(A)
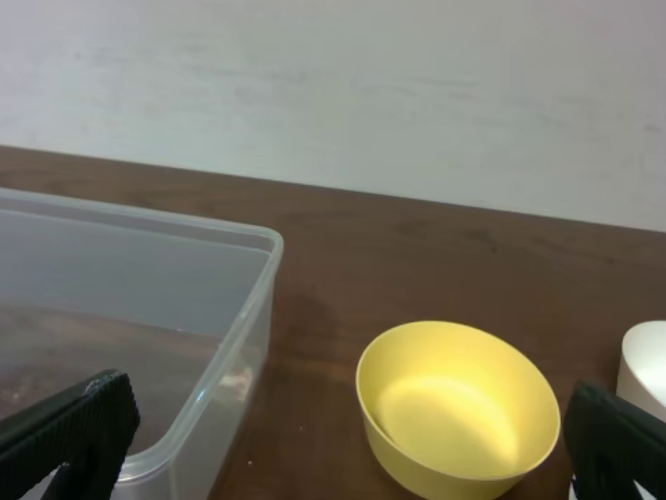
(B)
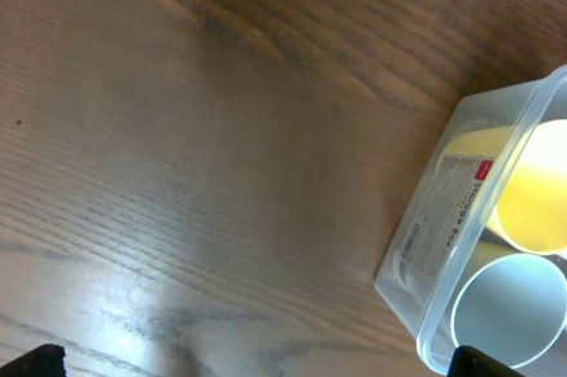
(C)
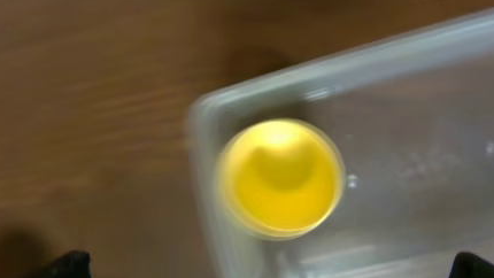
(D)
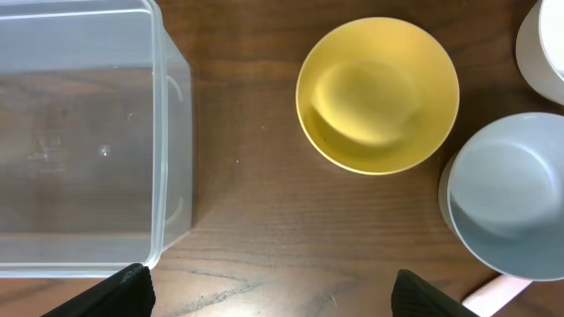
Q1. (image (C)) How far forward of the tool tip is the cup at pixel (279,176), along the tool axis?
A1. 16.0 cm

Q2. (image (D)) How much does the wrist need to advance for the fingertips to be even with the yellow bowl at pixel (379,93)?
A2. 21.6 cm

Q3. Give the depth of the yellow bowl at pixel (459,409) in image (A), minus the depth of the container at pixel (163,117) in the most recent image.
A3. 9.7 cm

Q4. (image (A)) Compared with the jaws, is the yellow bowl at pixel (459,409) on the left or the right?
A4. Right

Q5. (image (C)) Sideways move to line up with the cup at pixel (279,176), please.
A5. 1.1 cm to the right

